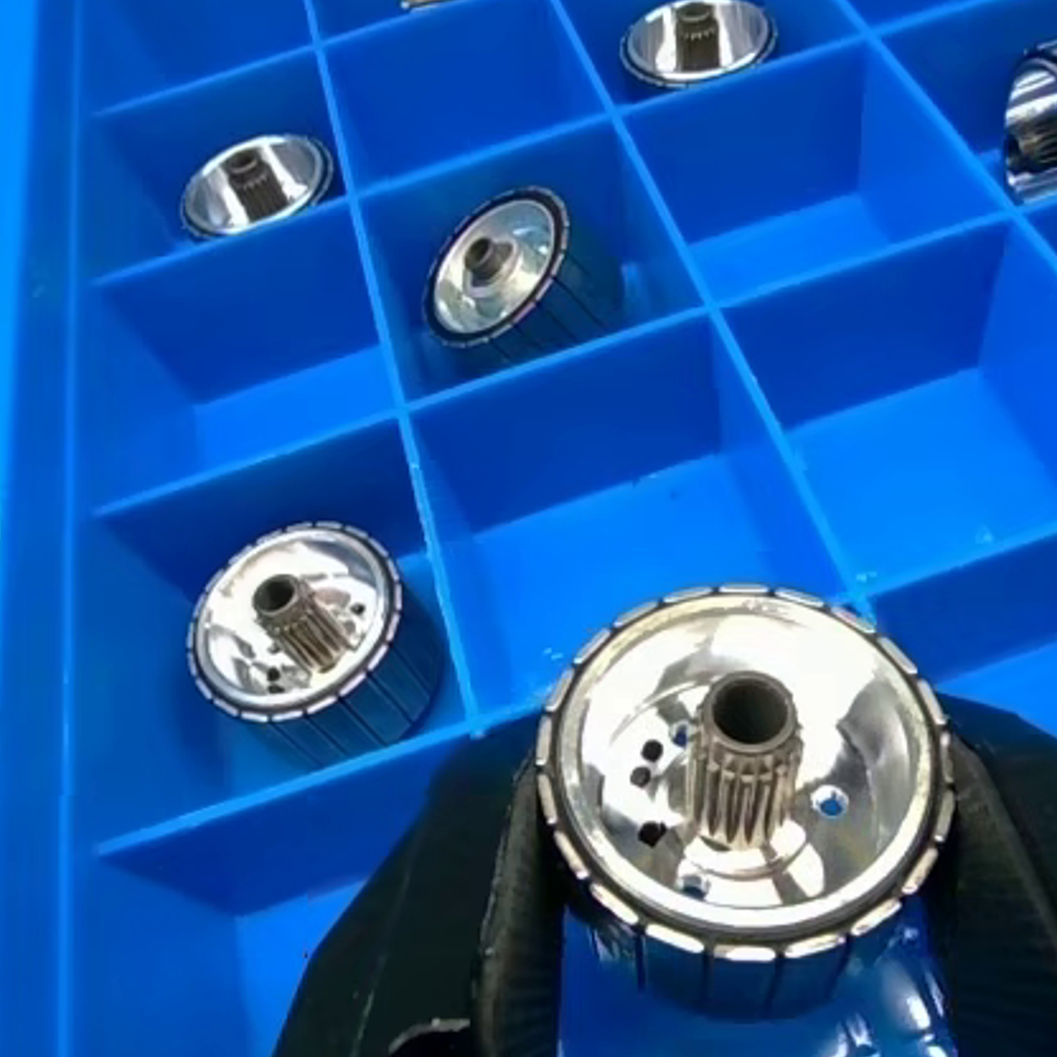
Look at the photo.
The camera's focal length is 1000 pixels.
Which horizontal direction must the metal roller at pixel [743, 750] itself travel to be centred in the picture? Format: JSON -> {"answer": "left"}
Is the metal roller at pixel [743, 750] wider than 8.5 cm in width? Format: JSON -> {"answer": false}
